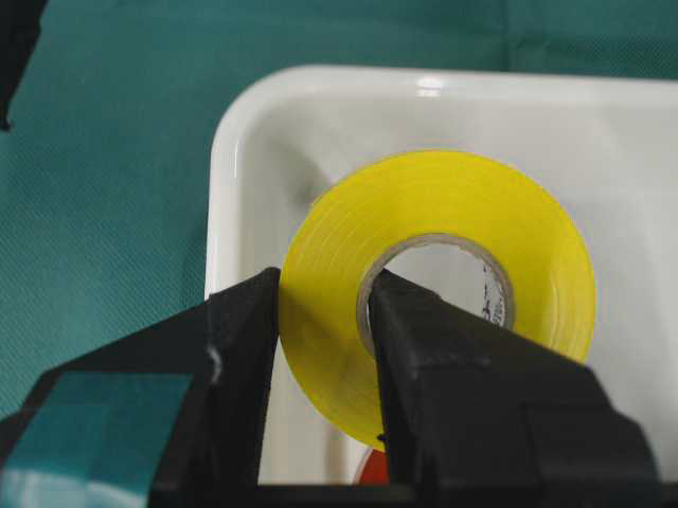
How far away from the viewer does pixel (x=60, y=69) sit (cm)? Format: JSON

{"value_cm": 24.3}

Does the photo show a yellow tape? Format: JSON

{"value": true}

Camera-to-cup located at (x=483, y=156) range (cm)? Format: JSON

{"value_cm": null}

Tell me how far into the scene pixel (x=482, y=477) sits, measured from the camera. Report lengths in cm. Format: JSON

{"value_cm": 7.7}

